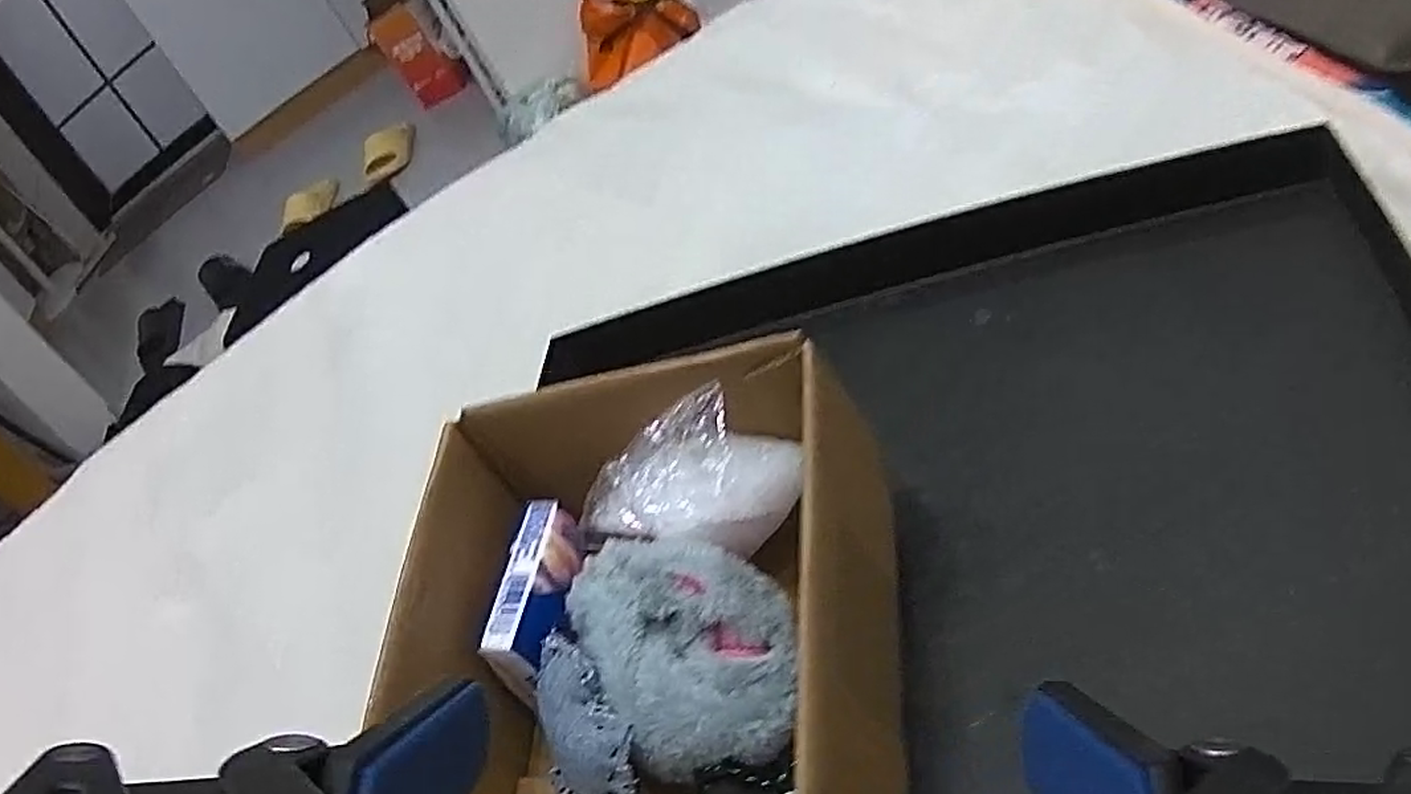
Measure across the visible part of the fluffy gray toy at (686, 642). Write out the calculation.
Physical span ≈ 7.0 cm
Opposite edges: (660, 541), (719, 763)
Apparent span = sqrt((719 - 660)^2 + (763 - 541)^2) = 230 px
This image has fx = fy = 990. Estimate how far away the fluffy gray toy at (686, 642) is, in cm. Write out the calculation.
Distance from the camera = focal length * physical span / apparent span = 990 * 7.0 / 230 = 30.1 cm
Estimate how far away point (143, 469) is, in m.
0.649
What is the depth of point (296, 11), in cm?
212.7
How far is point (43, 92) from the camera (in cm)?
227.9
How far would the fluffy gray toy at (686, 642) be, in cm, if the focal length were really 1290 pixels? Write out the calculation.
Distance from the camera = focal length * physical span / apparent span = 1290 * 7.0 / 230 = 39.3 cm
